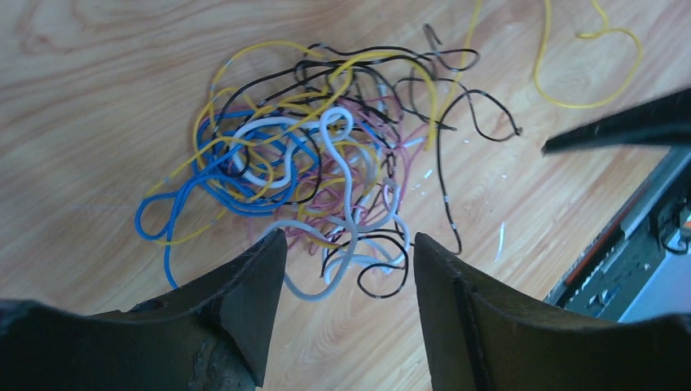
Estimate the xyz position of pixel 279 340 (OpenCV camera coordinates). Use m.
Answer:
(-0.043, 0.085, 0.210)

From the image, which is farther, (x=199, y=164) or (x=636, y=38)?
(x=636, y=38)

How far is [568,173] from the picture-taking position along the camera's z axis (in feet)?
1.05

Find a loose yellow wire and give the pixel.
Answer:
[583, 106]

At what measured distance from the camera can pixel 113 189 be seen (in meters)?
0.15

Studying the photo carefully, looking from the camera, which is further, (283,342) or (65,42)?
(283,342)

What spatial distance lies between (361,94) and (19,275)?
0.574ft

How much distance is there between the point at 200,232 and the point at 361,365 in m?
0.15

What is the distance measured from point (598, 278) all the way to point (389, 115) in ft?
1.15

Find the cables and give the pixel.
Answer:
[318, 163]

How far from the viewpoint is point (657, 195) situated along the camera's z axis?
0.42 metres

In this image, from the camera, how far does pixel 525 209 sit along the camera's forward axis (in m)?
0.30

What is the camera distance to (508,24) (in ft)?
0.78

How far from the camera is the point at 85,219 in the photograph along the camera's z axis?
0.15m

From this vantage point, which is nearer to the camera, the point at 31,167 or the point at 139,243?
the point at 31,167

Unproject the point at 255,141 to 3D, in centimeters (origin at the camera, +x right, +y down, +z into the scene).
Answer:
(-4.1, -2.4, 14.9)

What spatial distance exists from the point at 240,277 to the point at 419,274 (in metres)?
0.07

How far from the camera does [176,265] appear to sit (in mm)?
170

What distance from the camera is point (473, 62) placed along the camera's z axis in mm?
231
